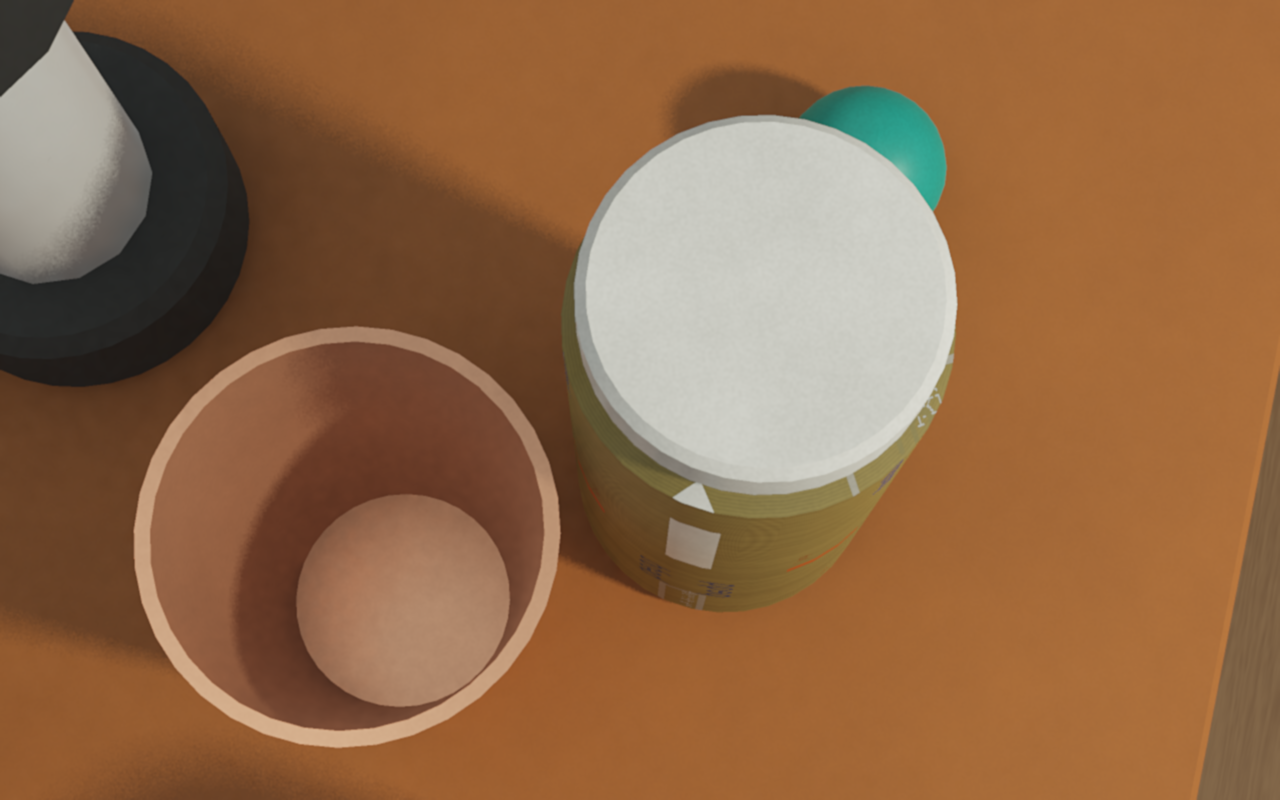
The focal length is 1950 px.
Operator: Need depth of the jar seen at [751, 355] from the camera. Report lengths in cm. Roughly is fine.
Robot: Around 32 cm
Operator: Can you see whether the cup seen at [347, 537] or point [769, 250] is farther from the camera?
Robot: The cup seen at [347, 537]
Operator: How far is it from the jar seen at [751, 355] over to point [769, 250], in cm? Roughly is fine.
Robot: Around 2 cm
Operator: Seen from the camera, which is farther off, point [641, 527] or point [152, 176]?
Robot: Point [152, 176]
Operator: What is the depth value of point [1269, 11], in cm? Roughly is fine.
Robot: Around 51 cm
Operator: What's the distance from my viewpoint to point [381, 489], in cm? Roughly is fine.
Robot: Around 46 cm
